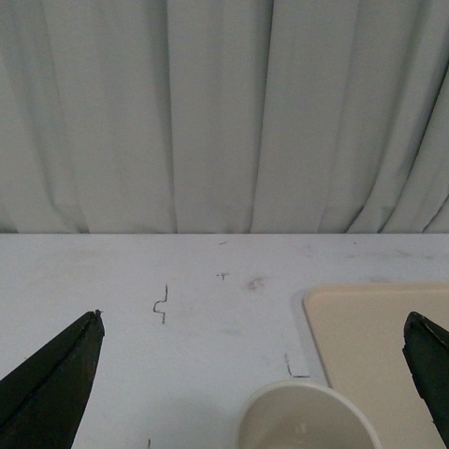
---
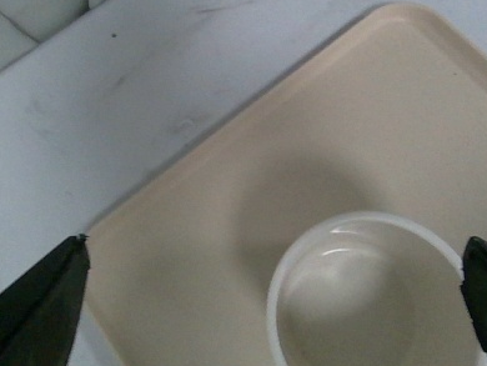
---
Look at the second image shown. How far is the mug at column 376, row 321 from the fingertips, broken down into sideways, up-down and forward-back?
right: 7.9 centimeters / down: 16.3 centimeters / forward: 10.8 centimeters
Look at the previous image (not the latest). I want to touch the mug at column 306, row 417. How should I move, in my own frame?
right: 6.4 centimeters / down: 19.7 centimeters / forward: 9.7 centimeters
